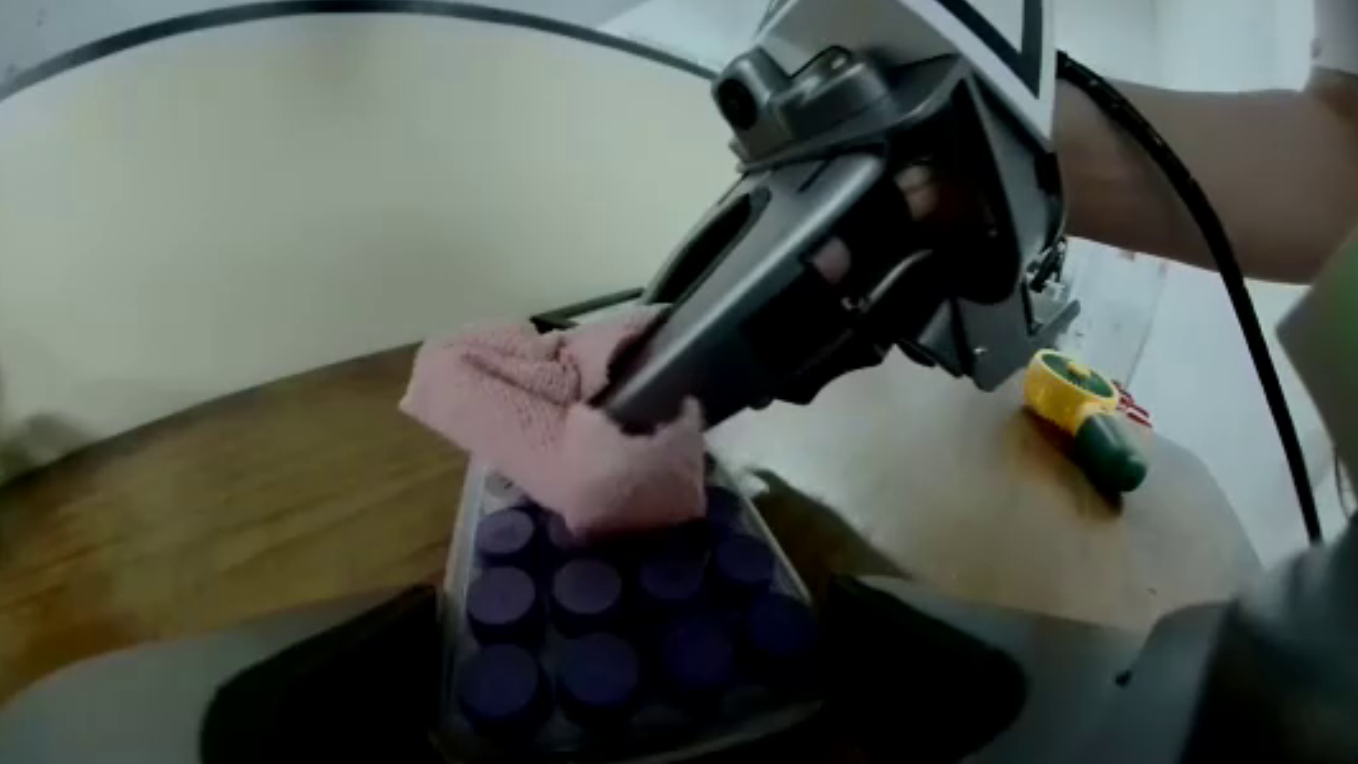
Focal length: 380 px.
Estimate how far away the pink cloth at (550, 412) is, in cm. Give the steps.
Real size ≈ 5.0 cm
Edge pixels: (544, 336), (559, 511)
Apparent size = √((559 - 544)² + (511 - 336)²) = 176 px
Depth = focal length × real size / apparent size = 380 × 5.0 / 176 = 10.8 cm
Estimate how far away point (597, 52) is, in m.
0.277
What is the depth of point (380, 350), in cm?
27.1
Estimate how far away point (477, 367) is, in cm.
10.3
